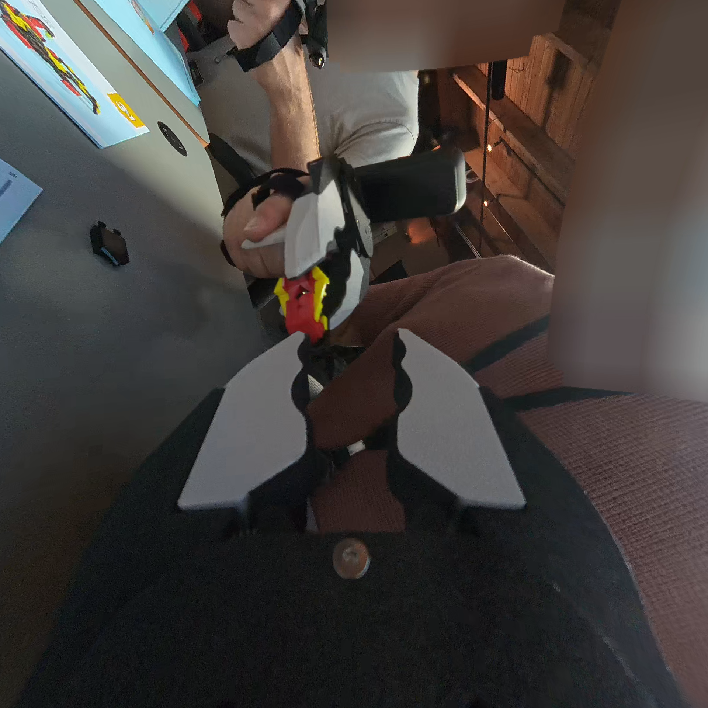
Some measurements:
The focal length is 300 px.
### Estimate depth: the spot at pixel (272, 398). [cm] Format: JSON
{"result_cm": 8.8}

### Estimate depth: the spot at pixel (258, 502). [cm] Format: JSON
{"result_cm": 6.4}

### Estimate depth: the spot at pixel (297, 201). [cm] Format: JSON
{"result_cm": 16.8}

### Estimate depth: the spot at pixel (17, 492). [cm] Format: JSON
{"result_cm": 9.3}

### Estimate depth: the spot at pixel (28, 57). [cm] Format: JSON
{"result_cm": 18.5}

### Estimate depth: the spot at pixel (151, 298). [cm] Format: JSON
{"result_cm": 18.5}

